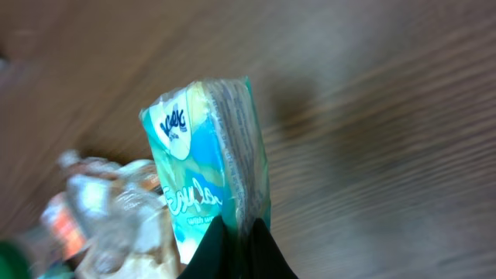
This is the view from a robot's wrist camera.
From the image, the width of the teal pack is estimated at forty-four millimetres.
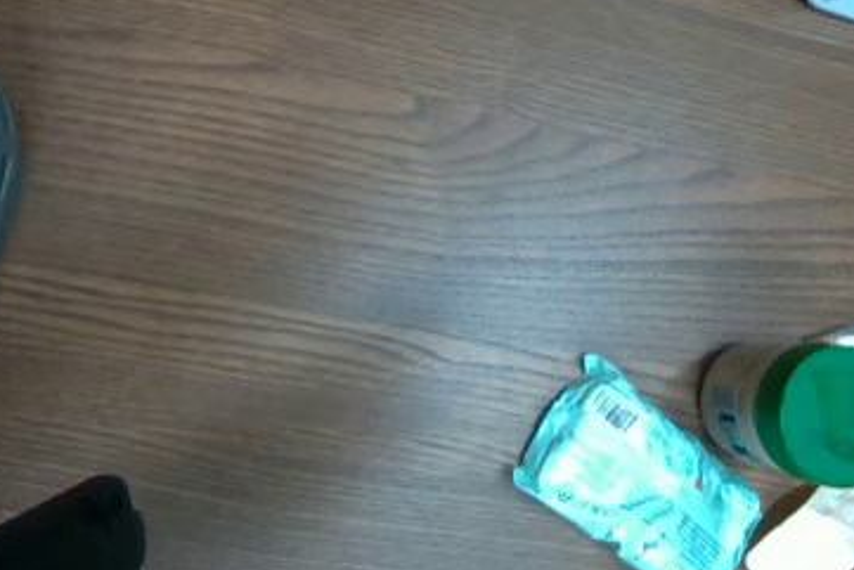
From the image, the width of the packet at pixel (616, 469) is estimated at sixty-eight millimetres.
